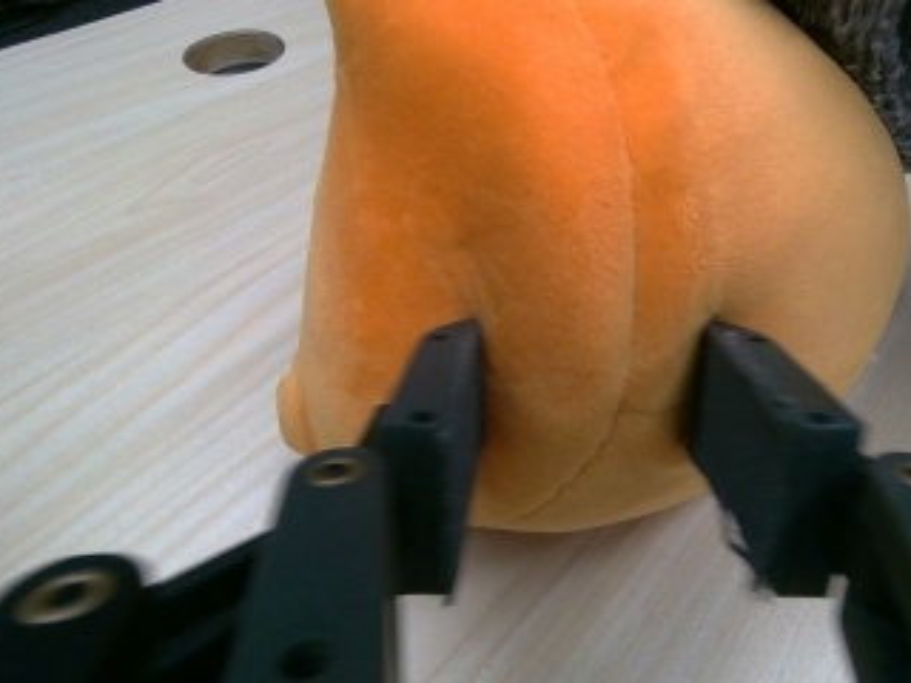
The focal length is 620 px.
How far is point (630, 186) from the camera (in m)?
0.105
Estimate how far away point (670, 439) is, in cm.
10.4
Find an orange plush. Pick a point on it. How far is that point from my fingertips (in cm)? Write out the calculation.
Where the fingertips would meet: at (590, 382), depth ≈ 11.4 cm
Orange plush: at (610, 177), depth ≈ 10.4 cm
Ahead = object depth - fingertip depth = 10.4 - 11.4 = -1.0 cm
Right of the fingertips ≈ 0.3 cm
Down from the fingertips ≈ -3.5 cm
Distance = sqrt(ahead^2 + right^2 + down^2) = sqrt((-1.0)^2 + 0.3^2 + (-3.5)^2) = 3.7 cm
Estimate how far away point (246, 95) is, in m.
0.287
